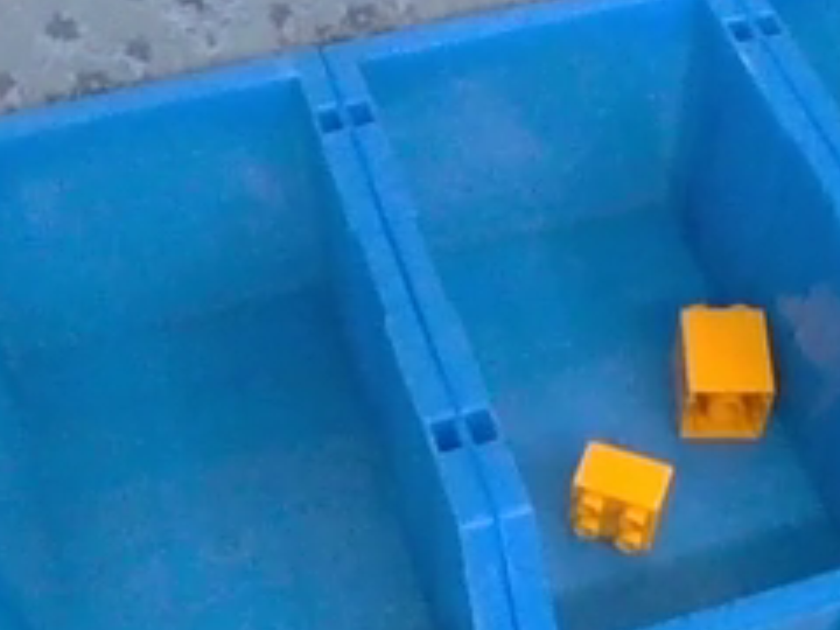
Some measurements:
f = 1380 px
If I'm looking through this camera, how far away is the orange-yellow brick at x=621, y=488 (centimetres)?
About 48.1 centimeters from the camera.

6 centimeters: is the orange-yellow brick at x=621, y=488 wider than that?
no

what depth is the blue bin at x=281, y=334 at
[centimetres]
Roughly 55.4 centimeters.

